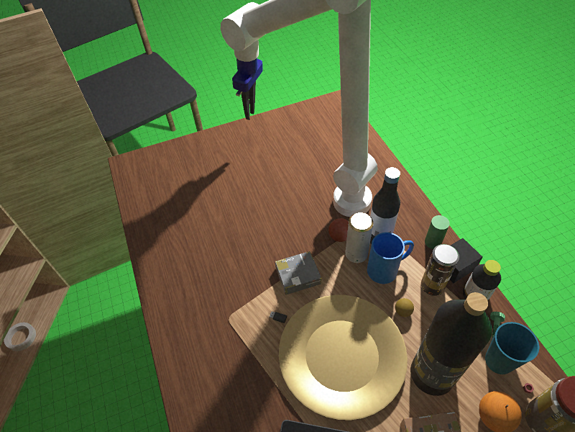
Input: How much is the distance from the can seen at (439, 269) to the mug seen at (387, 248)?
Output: 14.4 centimeters
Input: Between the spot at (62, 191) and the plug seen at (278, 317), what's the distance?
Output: 96.3 centimeters
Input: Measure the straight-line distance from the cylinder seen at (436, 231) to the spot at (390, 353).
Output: 29.8 centimeters
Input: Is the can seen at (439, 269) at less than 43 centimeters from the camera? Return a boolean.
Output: False
